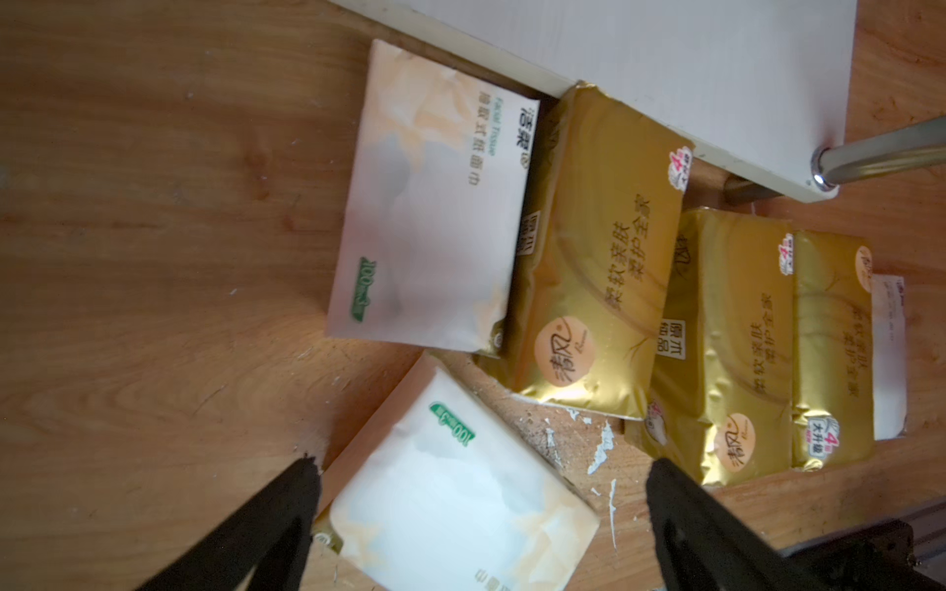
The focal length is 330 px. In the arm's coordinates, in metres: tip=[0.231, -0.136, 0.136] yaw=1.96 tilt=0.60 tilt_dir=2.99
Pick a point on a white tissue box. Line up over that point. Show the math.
White tissue box: at (448, 130)
Spot straight below the gripper: (432, 403)
Error right in the picture: about 0.006 m
Error up in the picture: about 0.124 m
Picture right, in the arm's axes = (cos(yaw), sin(yaw)) = (cos(1.96), sin(1.96)) = (-0.379, 0.925)
Picture up, in the arm's axes = (-sin(yaw), cos(yaw)) = (-0.925, -0.379)
Move = error right * picture right + error up * picture up = 0.006 * (-0.379, 0.925) + 0.124 * (-0.925, -0.379) = (-0.117, -0.041) m
New position = tip + move = (0.231, -0.136) + (-0.117, -0.041) = (0.114, -0.177) m
Distance to move = sqrt((-0.117)^2 + (-0.041)^2) = 0.124 m
Lined up to begin with (within 0.02 m)? 0.124 >= 0.02, so no
